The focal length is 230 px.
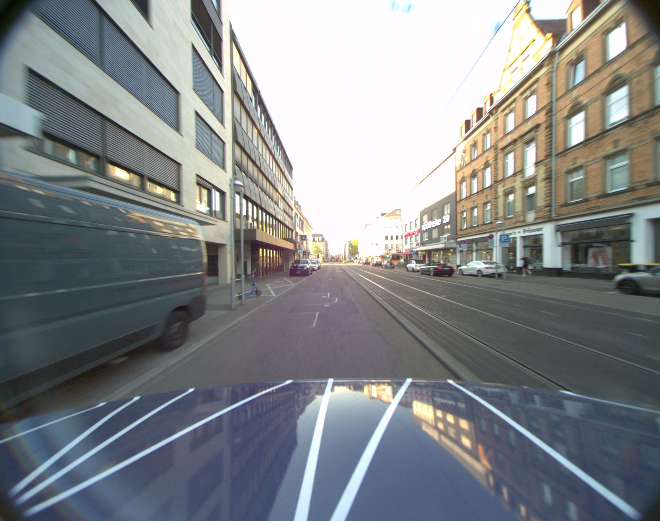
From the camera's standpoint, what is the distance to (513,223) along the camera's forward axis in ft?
68.5

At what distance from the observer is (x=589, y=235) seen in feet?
55.9

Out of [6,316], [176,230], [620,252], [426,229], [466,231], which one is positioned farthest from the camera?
[426,229]

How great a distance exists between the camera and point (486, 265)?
19.0m

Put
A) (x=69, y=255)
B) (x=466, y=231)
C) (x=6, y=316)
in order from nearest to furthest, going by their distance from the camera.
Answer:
(x=6, y=316) < (x=69, y=255) < (x=466, y=231)

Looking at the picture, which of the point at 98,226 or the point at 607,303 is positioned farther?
the point at 607,303

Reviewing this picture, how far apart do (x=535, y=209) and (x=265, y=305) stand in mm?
21920

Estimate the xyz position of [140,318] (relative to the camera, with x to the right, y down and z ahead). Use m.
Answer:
(-2.76, 0.80, 3.36)

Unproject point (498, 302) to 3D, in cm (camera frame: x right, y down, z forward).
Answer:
(583, 138, 806)

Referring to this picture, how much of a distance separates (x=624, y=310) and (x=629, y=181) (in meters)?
11.2

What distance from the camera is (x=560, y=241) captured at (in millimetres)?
16822

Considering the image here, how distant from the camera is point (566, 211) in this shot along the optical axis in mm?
16335

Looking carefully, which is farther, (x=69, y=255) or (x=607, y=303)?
(x=607, y=303)

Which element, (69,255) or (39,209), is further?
(69,255)

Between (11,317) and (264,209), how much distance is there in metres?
21.0

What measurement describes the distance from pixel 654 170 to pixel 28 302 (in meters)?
22.1

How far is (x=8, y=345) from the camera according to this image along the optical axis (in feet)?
6.50

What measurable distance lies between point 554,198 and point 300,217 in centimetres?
3664

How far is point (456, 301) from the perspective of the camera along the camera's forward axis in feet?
27.2

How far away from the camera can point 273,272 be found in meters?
26.2

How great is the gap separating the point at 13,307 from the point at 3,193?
39.9 inches

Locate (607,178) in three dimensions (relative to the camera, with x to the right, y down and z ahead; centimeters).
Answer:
(1664, -507, 1395)

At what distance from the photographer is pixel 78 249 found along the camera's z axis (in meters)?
2.57
